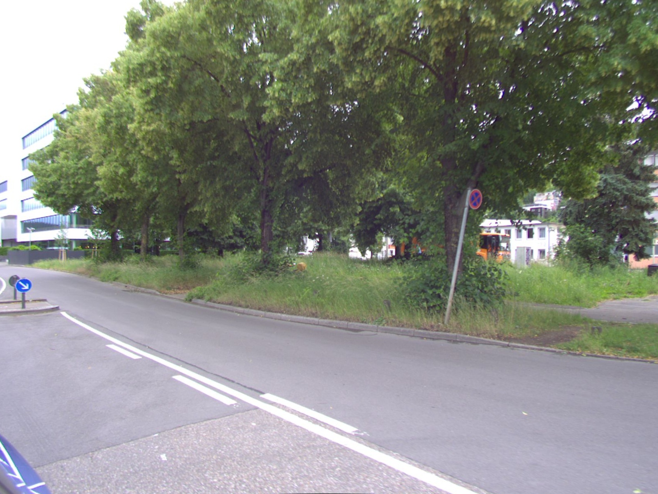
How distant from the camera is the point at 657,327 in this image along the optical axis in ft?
30.0

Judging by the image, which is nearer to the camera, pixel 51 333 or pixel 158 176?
pixel 51 333

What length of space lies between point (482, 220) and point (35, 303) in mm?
16058

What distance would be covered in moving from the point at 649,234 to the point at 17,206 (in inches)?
3746

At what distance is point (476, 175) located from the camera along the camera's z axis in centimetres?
997

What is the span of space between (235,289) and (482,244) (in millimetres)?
8335

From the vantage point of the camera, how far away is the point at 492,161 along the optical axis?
9613 millimetres

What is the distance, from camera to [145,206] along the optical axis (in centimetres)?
2542

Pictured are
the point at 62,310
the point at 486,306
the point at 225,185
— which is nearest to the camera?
the point at 486,306

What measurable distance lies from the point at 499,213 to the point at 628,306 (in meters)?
6.52

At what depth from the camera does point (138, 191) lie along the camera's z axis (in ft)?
76.4

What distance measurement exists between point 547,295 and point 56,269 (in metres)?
45.2

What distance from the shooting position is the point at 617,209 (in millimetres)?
21220

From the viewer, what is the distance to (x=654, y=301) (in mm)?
14521

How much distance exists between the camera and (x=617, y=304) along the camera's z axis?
13.6m

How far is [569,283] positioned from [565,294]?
239 centimetres

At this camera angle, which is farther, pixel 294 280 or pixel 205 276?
pixel 205 276

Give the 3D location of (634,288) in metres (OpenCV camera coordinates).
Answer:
(12.60, 1.65, 16.94)

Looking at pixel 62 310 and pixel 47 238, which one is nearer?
pixel 62 310

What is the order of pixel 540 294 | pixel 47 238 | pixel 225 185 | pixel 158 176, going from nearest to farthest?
pixel 540 294 → pixel 225 185 → pixel 158 176 → pixel 47 238

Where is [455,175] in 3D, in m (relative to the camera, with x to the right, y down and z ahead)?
(3.16, -1.73, 10.27)

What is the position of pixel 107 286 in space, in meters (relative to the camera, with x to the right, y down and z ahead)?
(-13.79, 2.37, 25.54)

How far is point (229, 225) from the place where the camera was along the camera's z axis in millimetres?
26413
